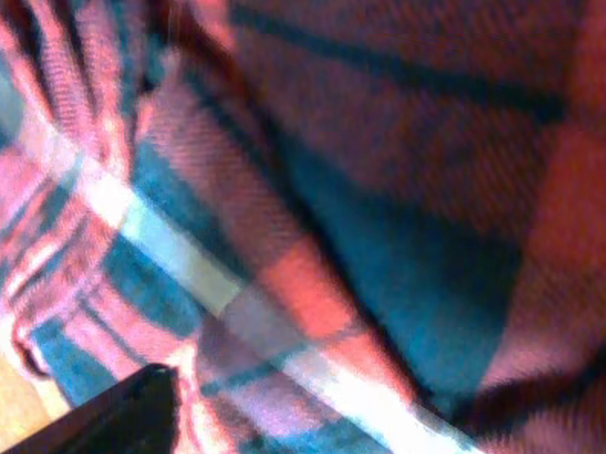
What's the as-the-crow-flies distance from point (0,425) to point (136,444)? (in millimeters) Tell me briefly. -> About 497 mm.
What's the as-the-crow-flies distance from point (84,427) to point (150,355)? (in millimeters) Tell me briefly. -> About 43 mm.
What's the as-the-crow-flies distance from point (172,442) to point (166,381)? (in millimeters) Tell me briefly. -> About 13 mm.
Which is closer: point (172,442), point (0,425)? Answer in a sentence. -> It's point (172,442).
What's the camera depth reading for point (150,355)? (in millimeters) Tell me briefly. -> 119 mm or so.
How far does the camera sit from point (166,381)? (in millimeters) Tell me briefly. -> Roughly 99 mm.
